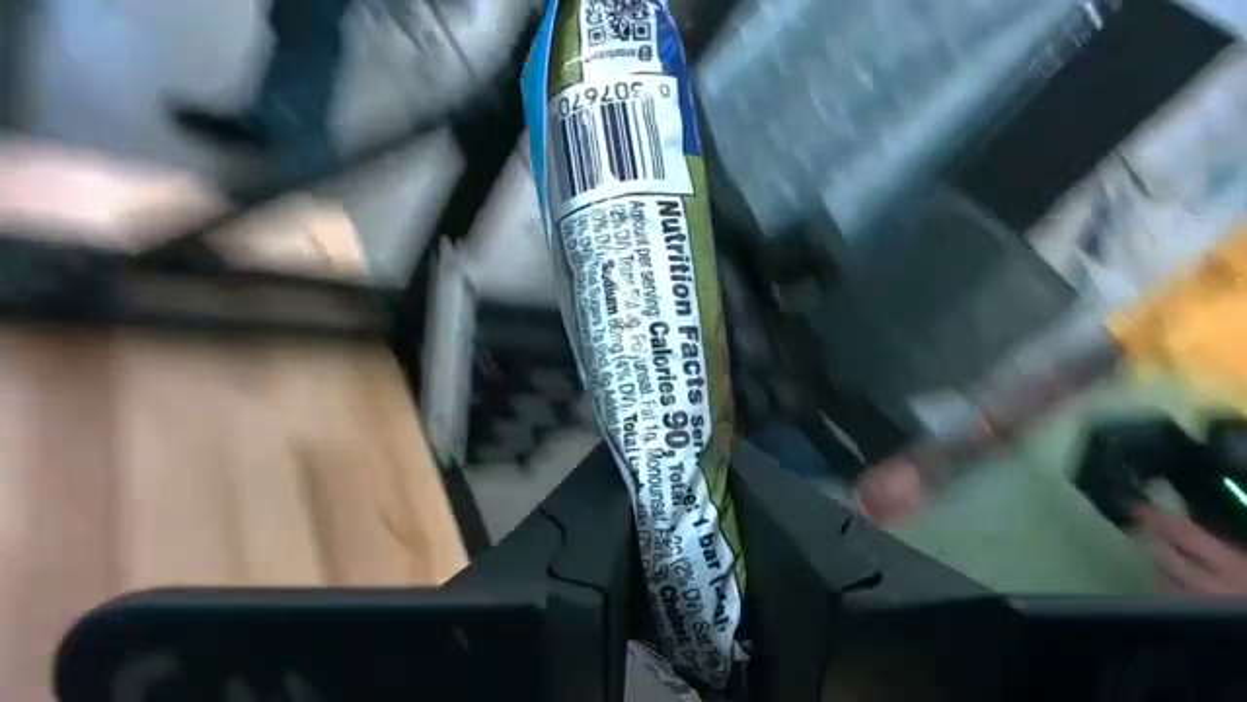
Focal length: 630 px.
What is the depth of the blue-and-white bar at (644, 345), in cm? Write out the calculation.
Actual span ≈ 2.1 cm
Opposite edges: (575, 355), (726, 335)
Apparent span = √((726 − 575)² + (355 − 335)²) = 152 px
Depth = focal length × actual span / apparent span = 630 × 2.1 / 152 = 8.7 cm
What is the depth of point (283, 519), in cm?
38.6
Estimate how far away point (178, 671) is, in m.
0.035
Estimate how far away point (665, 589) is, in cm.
8.0
